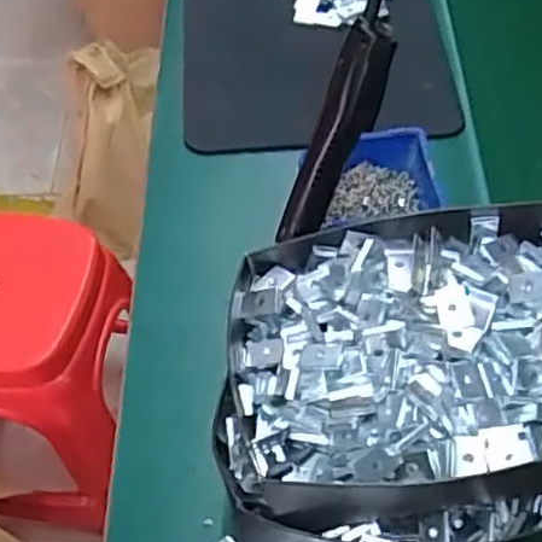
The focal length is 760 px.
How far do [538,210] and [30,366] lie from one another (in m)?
0.738

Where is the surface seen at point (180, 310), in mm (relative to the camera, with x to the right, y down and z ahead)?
(-84, 38, 723)

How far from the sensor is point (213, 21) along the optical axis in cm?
105.1

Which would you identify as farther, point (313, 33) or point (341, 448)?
point (313, 33)

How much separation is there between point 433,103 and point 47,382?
61.1cm

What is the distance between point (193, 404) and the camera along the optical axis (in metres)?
0.657

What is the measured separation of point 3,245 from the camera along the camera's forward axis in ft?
3.797

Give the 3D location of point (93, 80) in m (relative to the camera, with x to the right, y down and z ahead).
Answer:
(-0.331, -0.354, 1.535)

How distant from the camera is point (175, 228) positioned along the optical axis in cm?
83.2

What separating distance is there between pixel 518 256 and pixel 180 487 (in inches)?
12.38

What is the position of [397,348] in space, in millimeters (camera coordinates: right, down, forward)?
(84, 51, 498)

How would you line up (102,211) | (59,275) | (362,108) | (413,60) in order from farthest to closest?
(102,211) → (59,275) → (413,60) → (362,108)

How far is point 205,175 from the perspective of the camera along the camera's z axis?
2.827ft

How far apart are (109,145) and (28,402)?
721 millimetres

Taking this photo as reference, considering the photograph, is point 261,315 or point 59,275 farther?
point 59,275

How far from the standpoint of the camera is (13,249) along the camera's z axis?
3.770 ft

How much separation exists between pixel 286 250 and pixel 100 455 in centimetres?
68.7

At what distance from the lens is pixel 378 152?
76.9 cm

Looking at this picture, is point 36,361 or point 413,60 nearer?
point 413,60

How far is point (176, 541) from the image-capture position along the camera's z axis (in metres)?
0.568

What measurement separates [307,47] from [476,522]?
0.658 meters

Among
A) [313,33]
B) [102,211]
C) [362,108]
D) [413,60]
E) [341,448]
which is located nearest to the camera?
[341,448]

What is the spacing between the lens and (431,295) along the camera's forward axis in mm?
513
